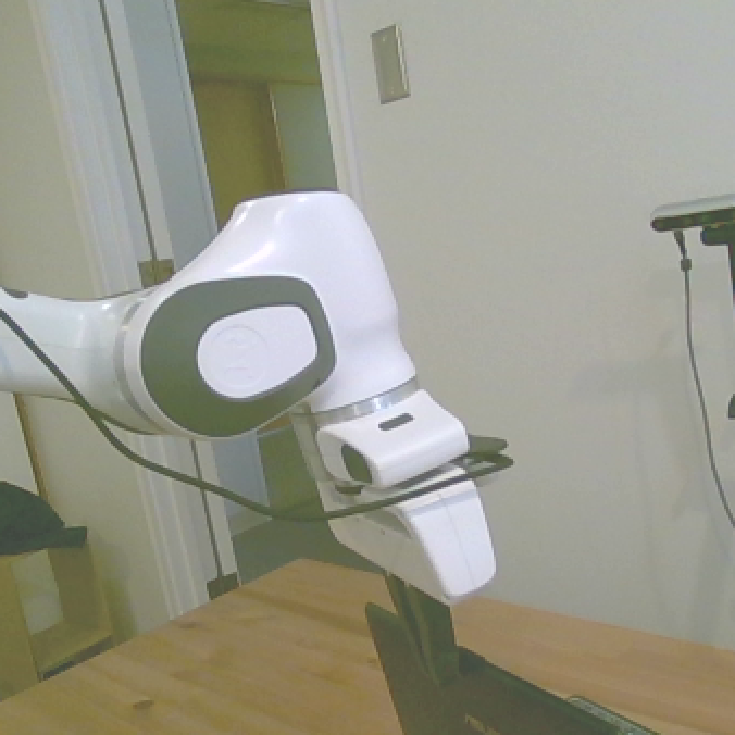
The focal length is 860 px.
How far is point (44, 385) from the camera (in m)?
0.525
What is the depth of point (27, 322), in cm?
51.1
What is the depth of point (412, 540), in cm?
52.0
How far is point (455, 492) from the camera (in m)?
0.501
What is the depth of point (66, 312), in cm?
53.0
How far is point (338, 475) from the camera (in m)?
0.533
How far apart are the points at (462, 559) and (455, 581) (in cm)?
1.3
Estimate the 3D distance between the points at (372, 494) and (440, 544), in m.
0.055
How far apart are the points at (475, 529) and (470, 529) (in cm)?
0.3
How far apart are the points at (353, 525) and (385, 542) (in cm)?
5.7
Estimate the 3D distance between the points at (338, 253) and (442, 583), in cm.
20.3
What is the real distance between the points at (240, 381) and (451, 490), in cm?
13.5
